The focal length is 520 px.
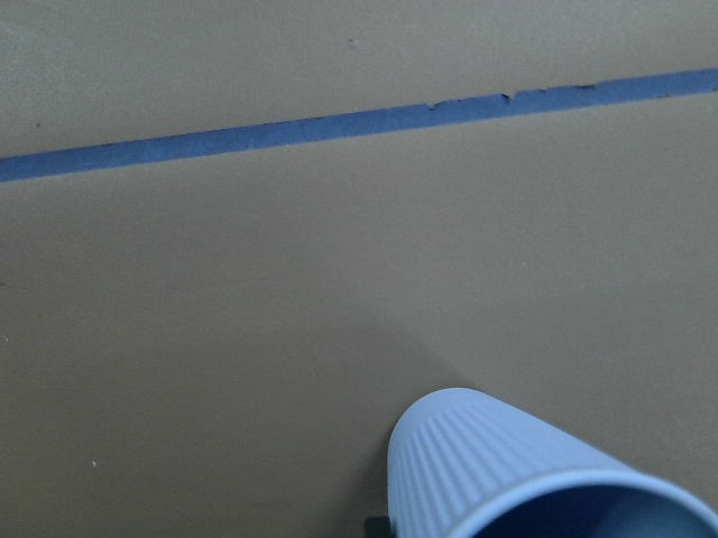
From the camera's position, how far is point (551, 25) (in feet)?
0.704

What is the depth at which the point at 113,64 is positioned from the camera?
8.46 inches

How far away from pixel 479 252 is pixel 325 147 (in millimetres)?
77

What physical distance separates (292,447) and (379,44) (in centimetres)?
17.2

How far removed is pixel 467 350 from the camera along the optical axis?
0.716 ft

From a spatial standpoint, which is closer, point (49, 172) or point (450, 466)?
point (450, 466)

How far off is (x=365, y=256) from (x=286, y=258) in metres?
0.033

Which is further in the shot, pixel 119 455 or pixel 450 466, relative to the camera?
pixel 119 455

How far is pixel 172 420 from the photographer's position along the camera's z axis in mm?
219

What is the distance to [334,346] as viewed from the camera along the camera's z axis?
8.59 inches

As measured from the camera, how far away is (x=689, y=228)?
21.7cm

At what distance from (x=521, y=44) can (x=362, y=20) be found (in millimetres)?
66

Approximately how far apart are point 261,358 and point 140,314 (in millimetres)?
54

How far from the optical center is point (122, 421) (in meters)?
0.219

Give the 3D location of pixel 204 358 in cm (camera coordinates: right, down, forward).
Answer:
(-6.5, 3.6, 21.8)

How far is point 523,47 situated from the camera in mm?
215

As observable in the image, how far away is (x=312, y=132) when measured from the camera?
0.708 feet

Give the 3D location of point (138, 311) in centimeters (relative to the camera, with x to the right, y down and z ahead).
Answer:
(-9.2, 1.6, 21.8)

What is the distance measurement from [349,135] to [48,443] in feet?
0.594

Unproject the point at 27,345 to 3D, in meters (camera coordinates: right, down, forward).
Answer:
(-0.139, 0.031, 0.218)

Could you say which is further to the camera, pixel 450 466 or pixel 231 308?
pixel 231 308
